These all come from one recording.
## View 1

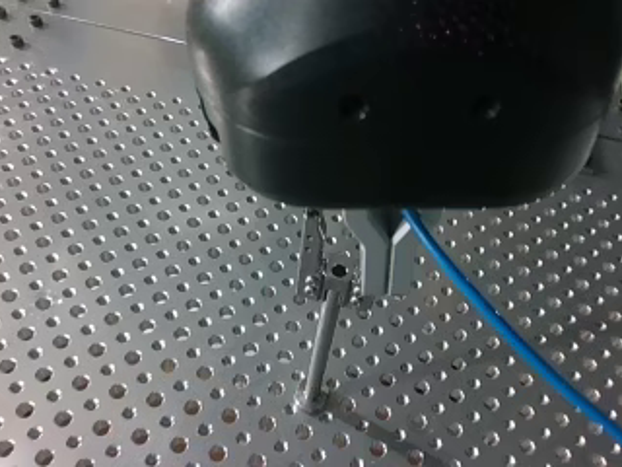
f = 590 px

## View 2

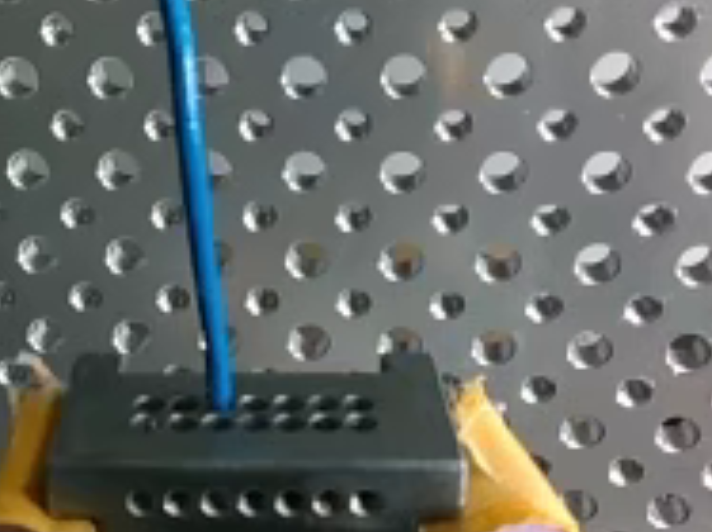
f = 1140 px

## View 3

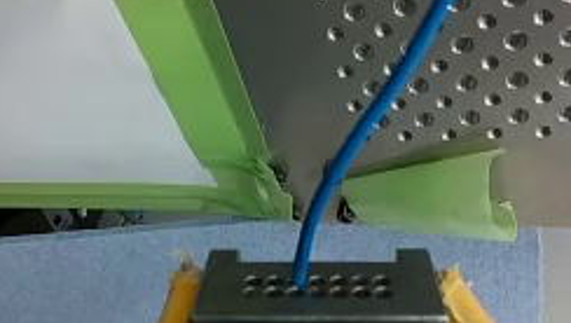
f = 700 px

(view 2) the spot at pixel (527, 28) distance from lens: 9 inches
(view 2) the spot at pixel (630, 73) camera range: 9 inches
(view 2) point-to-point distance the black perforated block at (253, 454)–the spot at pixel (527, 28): 5 inches
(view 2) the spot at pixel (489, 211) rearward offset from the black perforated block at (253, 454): 5 inches
